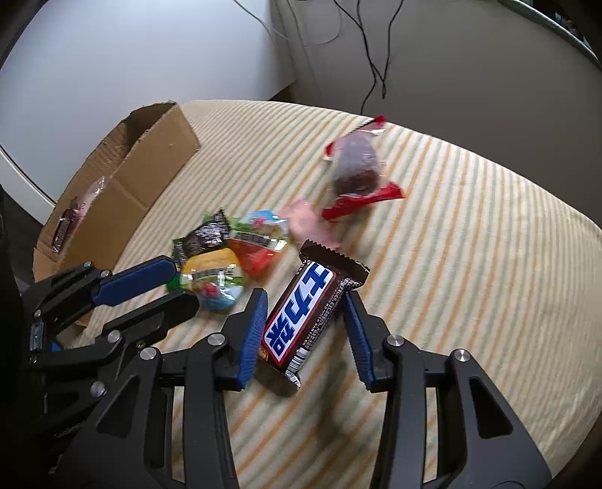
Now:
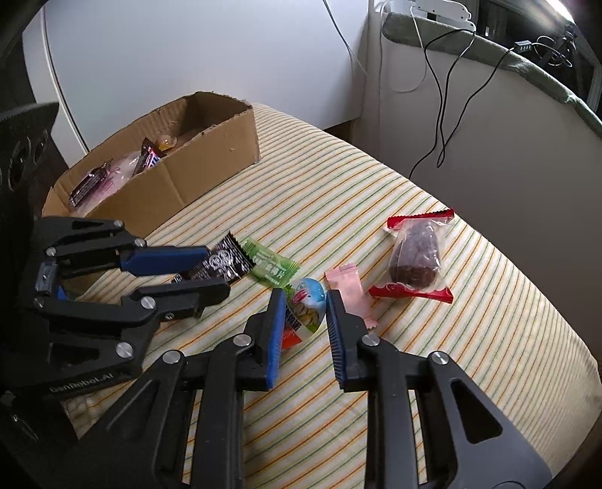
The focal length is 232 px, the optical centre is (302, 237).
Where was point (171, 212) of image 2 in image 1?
[137, 220]
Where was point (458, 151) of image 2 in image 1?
[398, 77]
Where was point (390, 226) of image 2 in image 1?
[329, 153]
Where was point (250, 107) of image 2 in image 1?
[175, 103]
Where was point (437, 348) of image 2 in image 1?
[414, 251]
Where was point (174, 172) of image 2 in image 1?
[128, 184]
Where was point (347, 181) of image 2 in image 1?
[281, 132]
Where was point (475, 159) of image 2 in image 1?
[416, 79]
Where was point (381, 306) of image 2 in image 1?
[339, 227]
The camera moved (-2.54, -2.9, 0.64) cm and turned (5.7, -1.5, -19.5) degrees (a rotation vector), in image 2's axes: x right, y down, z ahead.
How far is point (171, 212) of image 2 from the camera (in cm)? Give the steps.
Same point in image 1: (137, 220)
Lens distortion: too large to triangulate
Depth: about 19.3 cm
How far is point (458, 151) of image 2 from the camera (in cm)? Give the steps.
Same point in image 1: (398, 77)
Lens distortion: too large to triangulate
Depth: about 39.1 cm
